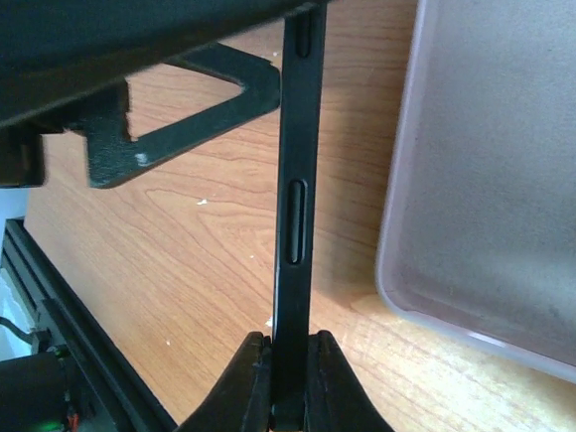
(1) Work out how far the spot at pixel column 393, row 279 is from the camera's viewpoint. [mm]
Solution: 141 mm
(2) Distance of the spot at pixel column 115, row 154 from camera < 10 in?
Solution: yes
